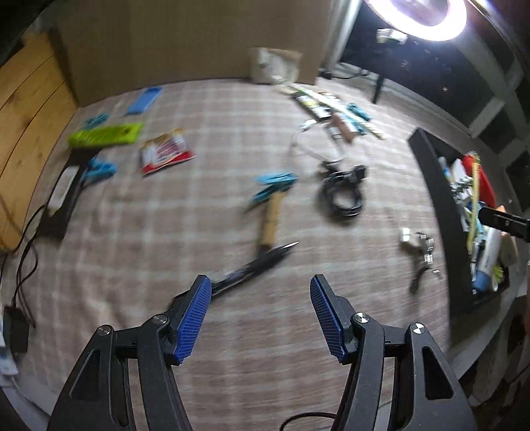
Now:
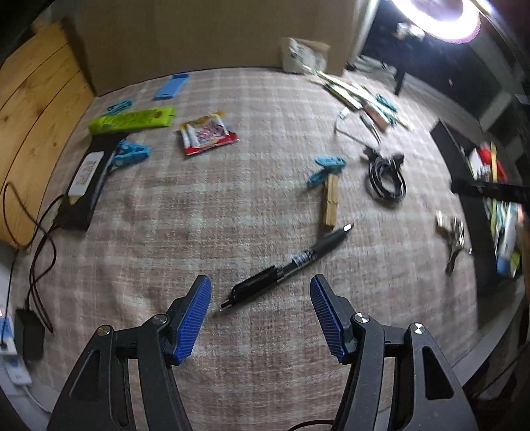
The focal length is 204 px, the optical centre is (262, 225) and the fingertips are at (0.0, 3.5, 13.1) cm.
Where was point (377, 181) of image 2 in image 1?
[330, 197]
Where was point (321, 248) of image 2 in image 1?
[257, 266]
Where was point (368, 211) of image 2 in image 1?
[317, 228]
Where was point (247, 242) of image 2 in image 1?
[189, 257]
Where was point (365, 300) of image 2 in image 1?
[307, 319]
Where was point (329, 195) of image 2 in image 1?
[270, 213]
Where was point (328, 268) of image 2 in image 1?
[263, 286]
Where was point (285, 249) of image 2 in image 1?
[223, 266]
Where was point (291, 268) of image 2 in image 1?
[226, 284]
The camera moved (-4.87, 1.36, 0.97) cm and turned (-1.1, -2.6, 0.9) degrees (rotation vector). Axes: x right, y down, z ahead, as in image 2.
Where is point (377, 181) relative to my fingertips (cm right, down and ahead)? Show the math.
Match in image 1: (330, 197)
Lens distortion: too large to triangulate
Depth by eye ≈ 21.1 cm
Right of the camera ≈ 13.7 cm
Down from the camera ≈ -5.1 cm
Offset = (right, down, depth) - fingertips = (13.7, -5.1, 21.1) - (0.0, 3.5, 13.1) = (13.7, -8.6, 8.0) cm
Is that point where the fingertips would close? no
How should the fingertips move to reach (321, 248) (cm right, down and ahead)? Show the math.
Match in image 1: (257, 266)
Lens distortion: small
Without the rotation = (257, 266) rotated by (1.1, 2.6, -0.9) degrees = (267, 262)
Shift in x = 267 - 321 = -54 px
Pixels from centre = 267 - 262 = 5 px
Depth = (focal length · move right - pixels from centre · move ahead) / shift = (204 · (-4.87) - 5 · 0.97) / (-54) = (-993.48 - 4.85) / (-54) = -998.33 / (-54) = 18.5 cm
Right of the camera ≈ 5.6 cm
Down from the camera ≈ 2.2 cm
Offset = (right, down, depth) - fingertips = (5.6, 2.2, 18.5) - (0.0, 3.5, 13.1) = (5.6, -1.3, 5.4) cm
Is that point where the fingertips would close? no
